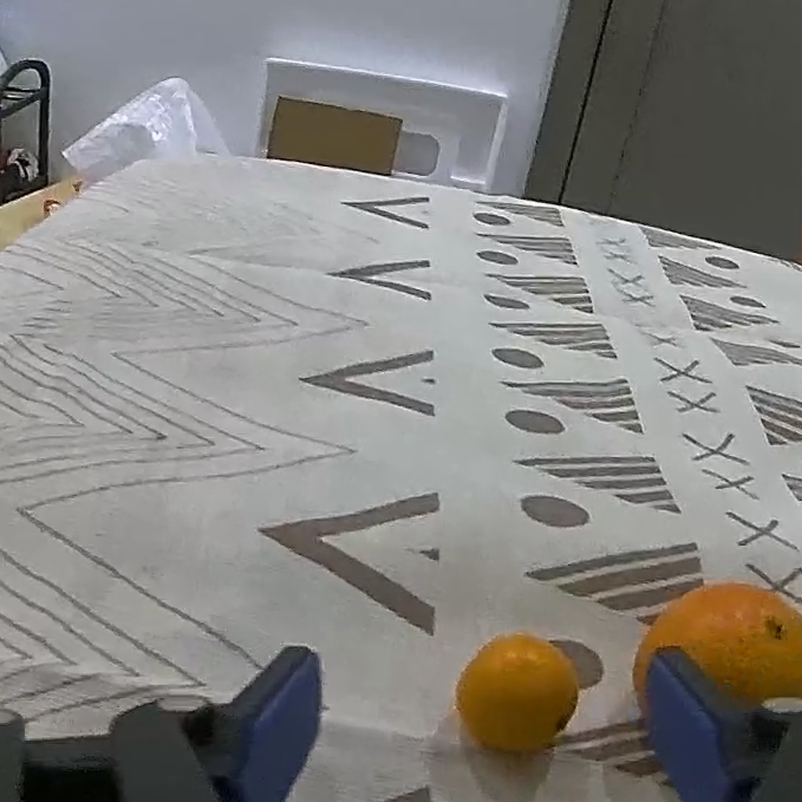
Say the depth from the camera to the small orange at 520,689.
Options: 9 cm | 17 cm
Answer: 17 cm
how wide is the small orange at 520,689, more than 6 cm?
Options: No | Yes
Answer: No
